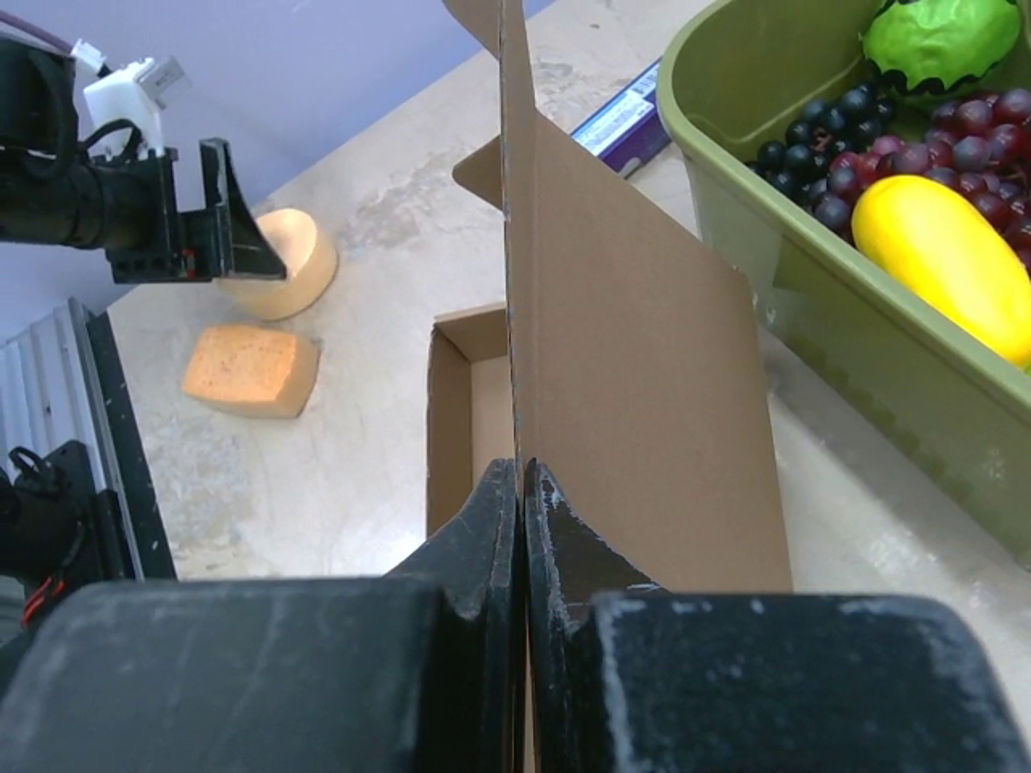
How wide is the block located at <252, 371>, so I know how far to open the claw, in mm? 73 mm.
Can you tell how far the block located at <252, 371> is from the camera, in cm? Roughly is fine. 52 cm.
